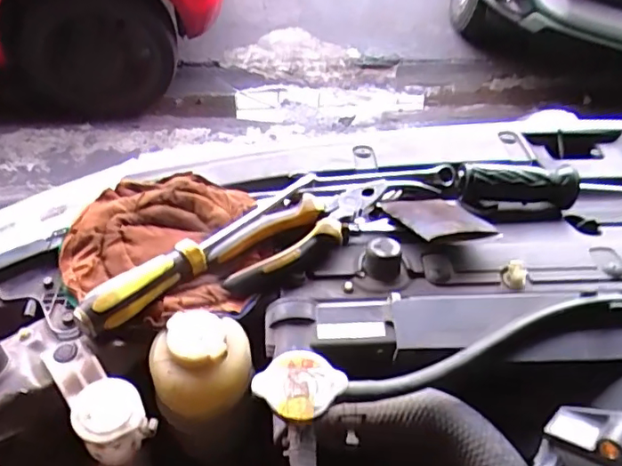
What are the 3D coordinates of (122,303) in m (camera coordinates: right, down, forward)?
(-0.137, 0.051, 0.406)

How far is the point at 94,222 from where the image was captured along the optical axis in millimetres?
476

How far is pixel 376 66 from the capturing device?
2672 millimetres

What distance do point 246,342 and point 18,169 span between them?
204.9 centimetres

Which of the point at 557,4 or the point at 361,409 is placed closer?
the point at 361,409

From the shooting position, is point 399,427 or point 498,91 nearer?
point 399,427

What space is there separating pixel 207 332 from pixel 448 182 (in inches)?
11.69

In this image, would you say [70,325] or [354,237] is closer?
[70,325]

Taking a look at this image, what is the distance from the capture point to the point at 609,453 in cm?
33.8

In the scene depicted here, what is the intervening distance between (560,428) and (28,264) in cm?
41.1

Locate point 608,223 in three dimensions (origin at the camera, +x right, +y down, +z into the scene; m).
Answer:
(0.285, -0.009, 0.553)

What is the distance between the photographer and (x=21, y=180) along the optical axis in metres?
2.121

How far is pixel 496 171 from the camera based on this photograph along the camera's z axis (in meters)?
0.551

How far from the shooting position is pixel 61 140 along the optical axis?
7.245 feet

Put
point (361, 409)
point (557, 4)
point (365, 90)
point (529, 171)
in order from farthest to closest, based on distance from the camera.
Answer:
1. point (365, 90)
2. point (557, 4)
3. point (529, 171)
4. point (361, 409)

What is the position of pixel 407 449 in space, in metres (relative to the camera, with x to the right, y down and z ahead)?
(0.062, 0.141, 0.371)

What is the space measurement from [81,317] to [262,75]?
2.399 meters

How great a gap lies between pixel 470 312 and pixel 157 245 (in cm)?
25.7

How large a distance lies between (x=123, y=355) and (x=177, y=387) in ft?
0.183

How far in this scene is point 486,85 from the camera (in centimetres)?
268.1

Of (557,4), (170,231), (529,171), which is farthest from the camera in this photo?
(557,4)

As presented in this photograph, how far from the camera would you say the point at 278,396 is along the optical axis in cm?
34.4

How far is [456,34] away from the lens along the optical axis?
2744mm
